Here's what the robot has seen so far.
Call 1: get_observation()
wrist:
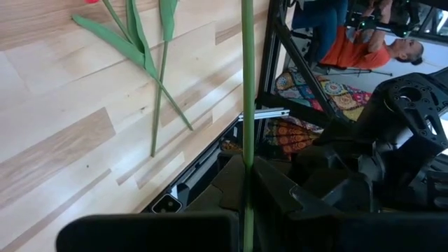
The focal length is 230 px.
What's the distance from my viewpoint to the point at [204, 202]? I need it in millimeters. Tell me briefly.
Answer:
The point at [204, 202] sits about 64 mm away.
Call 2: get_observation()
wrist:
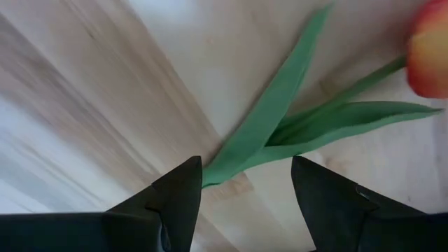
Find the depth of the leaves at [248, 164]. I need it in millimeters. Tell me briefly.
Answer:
The leaves at [248, 164] sits about 122 mm away.
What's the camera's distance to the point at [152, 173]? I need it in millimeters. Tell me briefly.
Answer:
That's 131 mm.
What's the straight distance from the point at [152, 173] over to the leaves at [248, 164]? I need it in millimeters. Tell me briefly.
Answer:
They're about 55 mm apart.
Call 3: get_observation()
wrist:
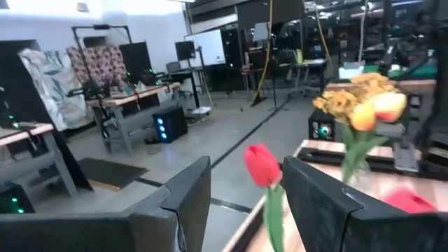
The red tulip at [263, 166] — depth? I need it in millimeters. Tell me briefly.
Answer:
Close to 235 mm.
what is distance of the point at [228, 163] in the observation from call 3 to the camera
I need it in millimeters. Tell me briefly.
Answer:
I'd say 2734 mm.
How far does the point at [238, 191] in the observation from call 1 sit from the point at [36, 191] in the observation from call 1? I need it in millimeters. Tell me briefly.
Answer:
Around 271 mm, point to point.
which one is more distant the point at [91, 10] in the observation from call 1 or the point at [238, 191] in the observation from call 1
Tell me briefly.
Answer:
It would be the point at [91, 10] in the observation from call 1.
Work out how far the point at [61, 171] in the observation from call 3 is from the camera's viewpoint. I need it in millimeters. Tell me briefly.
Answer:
2451 mm or so.
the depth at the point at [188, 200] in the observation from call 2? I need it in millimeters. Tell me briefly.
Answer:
Approximately 81 mm.
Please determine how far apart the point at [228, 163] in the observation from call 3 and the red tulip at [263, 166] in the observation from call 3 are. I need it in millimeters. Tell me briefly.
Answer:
2528 mm or so.
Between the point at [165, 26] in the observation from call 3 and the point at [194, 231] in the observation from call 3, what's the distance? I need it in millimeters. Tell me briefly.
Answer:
The distance is about 5732 mm.
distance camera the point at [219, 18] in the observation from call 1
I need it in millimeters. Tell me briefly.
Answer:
388 mm from the camera.
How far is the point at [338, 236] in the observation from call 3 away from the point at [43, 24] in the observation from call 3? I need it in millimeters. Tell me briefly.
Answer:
Straight line: 4704 mm.
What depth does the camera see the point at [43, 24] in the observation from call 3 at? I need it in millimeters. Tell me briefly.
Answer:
It's about 3444 mm away.
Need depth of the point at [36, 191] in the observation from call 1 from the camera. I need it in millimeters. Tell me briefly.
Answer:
Close to 239 mm.
